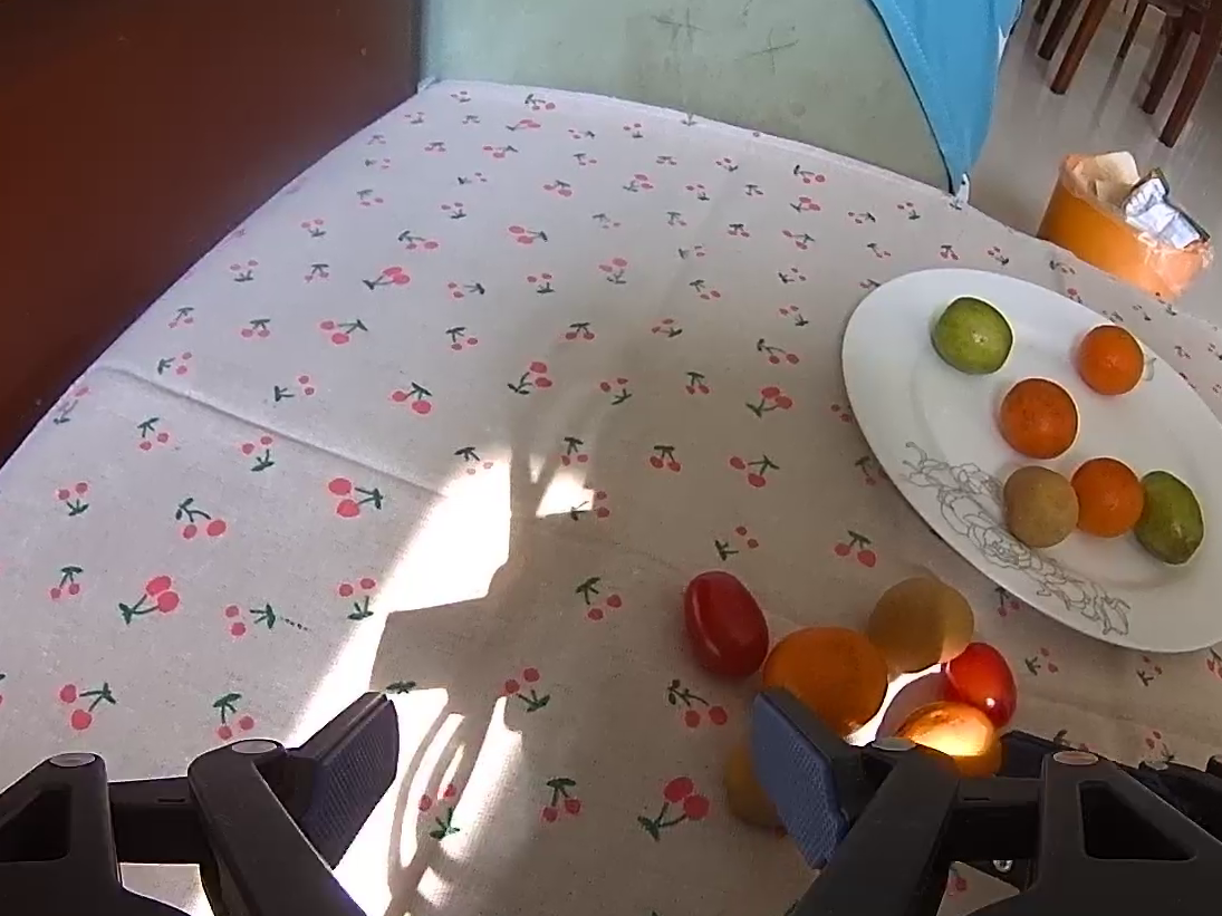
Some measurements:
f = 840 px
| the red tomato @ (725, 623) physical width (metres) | 0.021 |
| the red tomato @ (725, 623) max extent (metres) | 0.030 |
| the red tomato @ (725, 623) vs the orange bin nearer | red tomato |
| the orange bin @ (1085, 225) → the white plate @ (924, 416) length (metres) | 0.622 |
